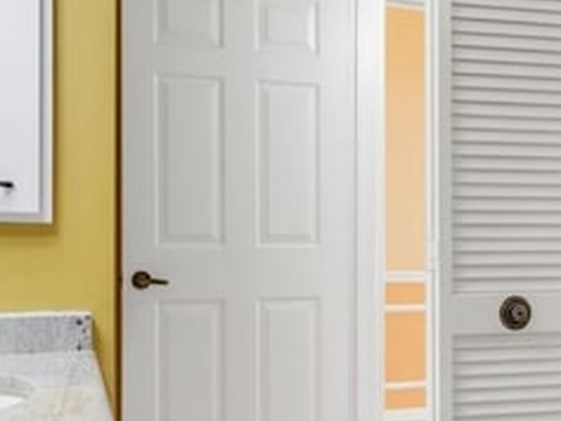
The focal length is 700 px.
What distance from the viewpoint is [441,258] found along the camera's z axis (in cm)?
136

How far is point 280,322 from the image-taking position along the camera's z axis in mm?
2491

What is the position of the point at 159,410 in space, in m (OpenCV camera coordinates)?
(-0.41, 0.68, 2.35)

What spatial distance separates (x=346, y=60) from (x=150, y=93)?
718mm

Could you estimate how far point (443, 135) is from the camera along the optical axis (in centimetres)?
139

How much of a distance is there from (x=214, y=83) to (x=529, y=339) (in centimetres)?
151

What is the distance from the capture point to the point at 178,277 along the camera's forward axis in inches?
95.4

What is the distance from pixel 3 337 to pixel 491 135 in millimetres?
1053

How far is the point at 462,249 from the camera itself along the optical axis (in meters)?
1.37

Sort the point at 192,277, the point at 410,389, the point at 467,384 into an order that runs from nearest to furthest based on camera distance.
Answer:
the point at 467,384 < the point at 192,277 < the point at 410,389

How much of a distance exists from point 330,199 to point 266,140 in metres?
0.31

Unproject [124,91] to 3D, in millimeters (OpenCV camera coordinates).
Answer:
(-506, -379, 2442)

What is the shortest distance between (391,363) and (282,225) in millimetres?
1936

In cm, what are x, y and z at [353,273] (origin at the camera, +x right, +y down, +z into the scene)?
(28, 24, 258)

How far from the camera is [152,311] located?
7.86ft

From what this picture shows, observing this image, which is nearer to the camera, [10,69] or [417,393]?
[10,69]

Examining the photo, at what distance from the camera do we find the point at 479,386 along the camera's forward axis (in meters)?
1.35

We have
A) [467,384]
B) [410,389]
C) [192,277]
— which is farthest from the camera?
[410,389]

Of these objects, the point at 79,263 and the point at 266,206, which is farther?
the point at 266,206

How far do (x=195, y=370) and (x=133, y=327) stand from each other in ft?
0.84

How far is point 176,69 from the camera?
249 cm

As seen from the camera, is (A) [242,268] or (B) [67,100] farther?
(A) [242,268]

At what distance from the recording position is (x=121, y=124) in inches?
95.9
